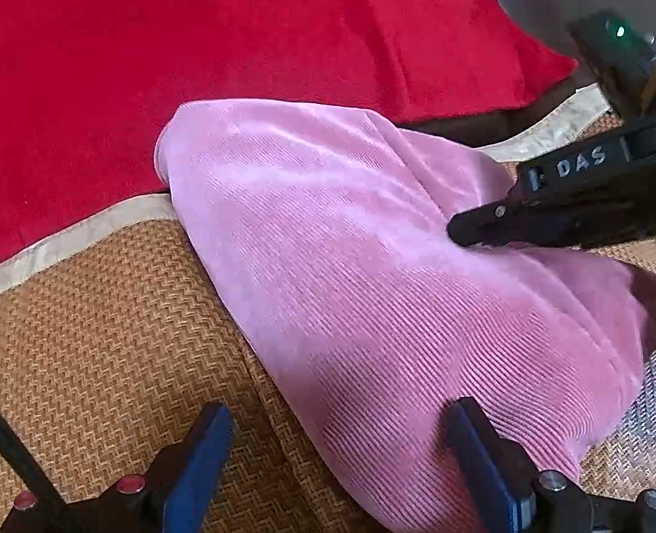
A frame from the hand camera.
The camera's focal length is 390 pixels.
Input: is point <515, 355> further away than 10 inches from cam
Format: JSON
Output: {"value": false}
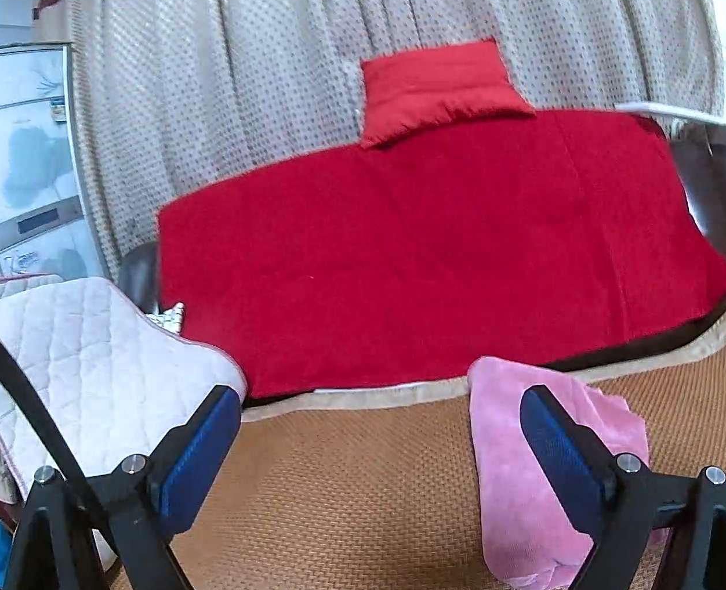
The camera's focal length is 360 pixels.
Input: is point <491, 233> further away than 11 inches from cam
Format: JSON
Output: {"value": true}
